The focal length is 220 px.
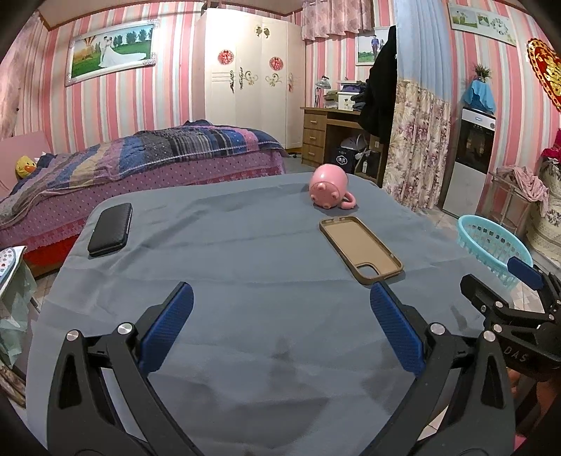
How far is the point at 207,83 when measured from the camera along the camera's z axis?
205.7cm

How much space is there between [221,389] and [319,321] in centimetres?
11.8

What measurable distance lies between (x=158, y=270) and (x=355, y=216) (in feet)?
1.13

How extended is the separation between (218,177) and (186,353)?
1154 mm

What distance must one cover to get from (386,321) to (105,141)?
3236 millimetres

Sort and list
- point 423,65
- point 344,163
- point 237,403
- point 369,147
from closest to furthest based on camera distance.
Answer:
point 237,403
point 423,65
point 369,147
point 344,163

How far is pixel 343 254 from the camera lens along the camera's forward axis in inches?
11.45

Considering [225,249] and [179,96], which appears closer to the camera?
[225,249]

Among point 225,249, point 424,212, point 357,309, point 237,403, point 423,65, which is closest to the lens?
point 237,403

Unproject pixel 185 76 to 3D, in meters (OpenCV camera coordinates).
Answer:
(-1.323, -2.032, 2.299)

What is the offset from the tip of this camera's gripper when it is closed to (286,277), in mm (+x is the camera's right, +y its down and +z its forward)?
(8, 32, 128)

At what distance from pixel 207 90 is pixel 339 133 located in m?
1.65

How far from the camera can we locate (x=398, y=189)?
1175 mm

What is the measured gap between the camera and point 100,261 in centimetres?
24.8

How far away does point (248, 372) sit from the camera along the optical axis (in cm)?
15.3

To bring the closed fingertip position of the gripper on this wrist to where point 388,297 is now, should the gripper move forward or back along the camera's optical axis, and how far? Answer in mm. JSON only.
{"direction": "back", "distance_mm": 39}

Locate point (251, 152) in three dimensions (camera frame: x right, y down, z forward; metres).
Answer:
(-0.176, -0.433, 1.268)

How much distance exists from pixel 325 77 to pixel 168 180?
88.39 inches

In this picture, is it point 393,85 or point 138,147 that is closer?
point 138,147

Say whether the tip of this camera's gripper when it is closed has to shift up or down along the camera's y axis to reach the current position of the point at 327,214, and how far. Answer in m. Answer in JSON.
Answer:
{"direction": "up", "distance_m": 0.052}

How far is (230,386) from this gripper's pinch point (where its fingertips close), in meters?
0.11

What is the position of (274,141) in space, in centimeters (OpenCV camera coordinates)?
(-4.1, -52.4, 133.5)

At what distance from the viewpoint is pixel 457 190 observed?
4.812 feet

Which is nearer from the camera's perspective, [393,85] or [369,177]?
[393,85]

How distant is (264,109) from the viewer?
8.724 feet

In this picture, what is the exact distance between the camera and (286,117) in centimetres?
290.4

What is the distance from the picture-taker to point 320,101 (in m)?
2.60
